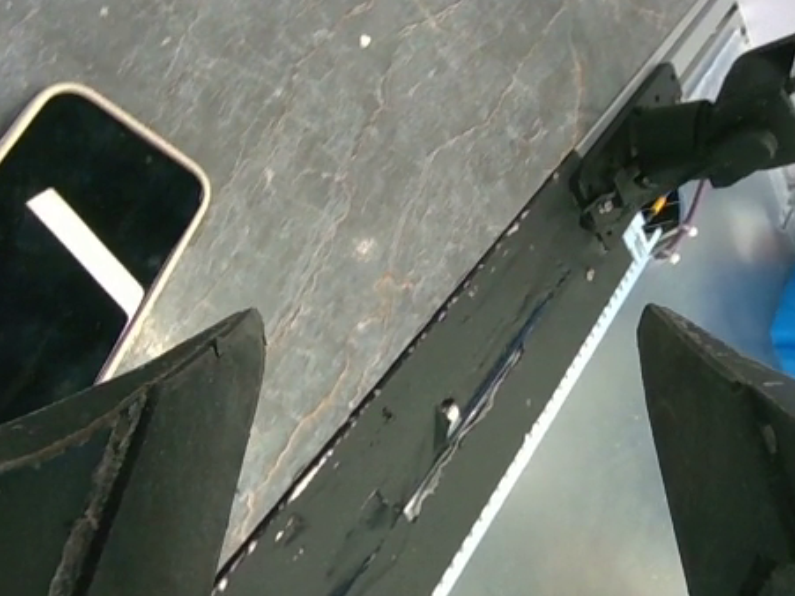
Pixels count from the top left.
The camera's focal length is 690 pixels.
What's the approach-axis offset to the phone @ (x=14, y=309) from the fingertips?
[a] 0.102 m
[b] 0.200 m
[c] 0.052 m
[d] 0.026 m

[c] 0.052 m

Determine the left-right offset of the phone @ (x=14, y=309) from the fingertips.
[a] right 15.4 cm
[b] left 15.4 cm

[b] left 15.4 cm

